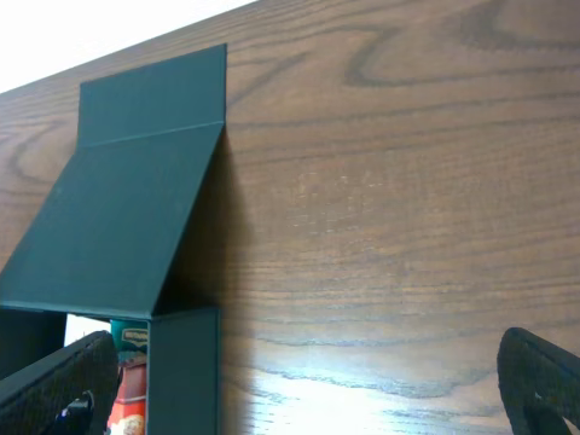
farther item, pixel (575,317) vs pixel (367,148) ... pixel (367,148)
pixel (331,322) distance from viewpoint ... 300 mm
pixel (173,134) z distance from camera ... 380 mm
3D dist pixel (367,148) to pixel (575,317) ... 175 mm
